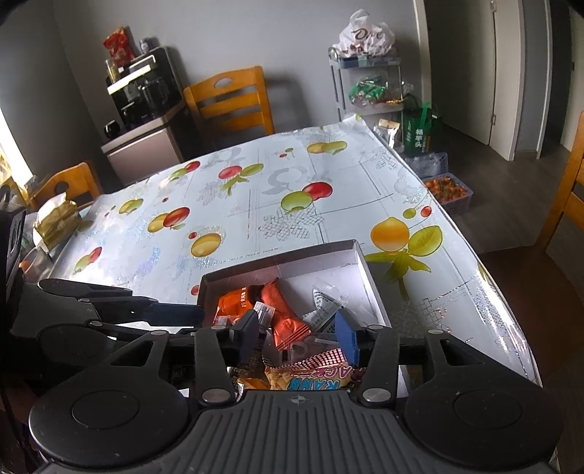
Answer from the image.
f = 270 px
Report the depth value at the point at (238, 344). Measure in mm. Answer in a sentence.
The range from the camera to the point at (238, 344) is 95 millimeters.
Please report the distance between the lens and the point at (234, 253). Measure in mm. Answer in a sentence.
The point at (234, 253) has a depth from the camera of 395 millimeters.
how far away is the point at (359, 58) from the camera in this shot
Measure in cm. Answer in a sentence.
Along the camera's viewing axis, the point at (359, 58) is 101.0 centimeters out.
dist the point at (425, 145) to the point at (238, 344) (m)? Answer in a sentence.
The point at (425, 145) and the point at (238, 344) are 1.624 meters apart.
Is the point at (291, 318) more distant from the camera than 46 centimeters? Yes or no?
no
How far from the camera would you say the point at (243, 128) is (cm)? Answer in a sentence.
Measured from the camera, the point at (243, 128) is 133.8 centimeters away.
